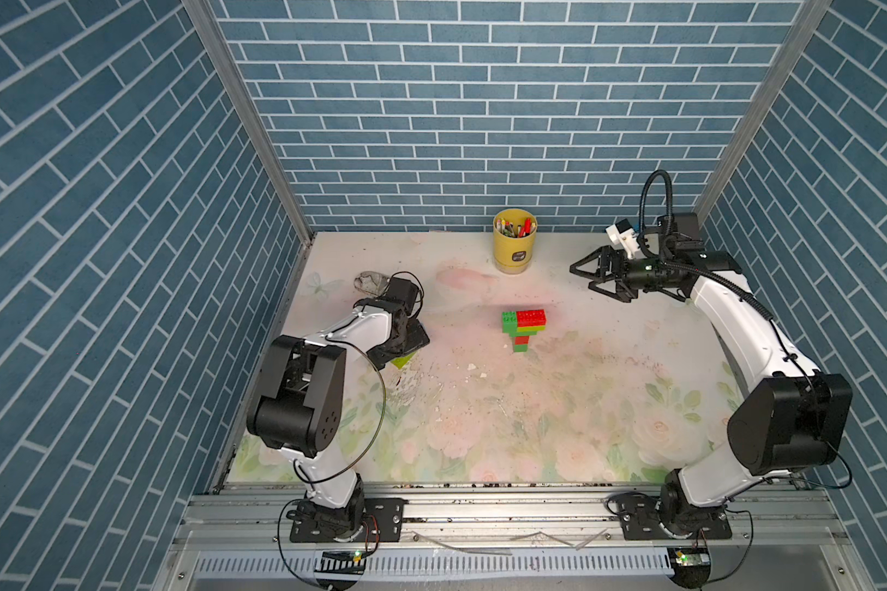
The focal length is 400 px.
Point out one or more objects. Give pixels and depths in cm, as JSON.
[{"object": "aluminium base rail", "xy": [212, 518], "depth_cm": 76.5}]
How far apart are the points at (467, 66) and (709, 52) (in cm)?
52.3
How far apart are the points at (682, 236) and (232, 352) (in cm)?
95.8
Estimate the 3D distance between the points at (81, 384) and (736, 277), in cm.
93.7
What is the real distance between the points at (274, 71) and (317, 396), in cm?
76.9
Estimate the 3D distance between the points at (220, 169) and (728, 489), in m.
1.096
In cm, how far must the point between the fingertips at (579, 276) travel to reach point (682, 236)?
21.0
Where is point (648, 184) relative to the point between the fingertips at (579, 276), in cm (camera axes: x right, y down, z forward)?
11.3, -17.3, -6.4
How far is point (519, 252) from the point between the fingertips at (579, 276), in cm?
27.1
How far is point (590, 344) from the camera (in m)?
0.995
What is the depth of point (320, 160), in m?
1.070
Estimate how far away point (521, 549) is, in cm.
72.8
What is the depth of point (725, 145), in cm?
104.3
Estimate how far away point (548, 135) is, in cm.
101.3
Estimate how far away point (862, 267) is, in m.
0.703
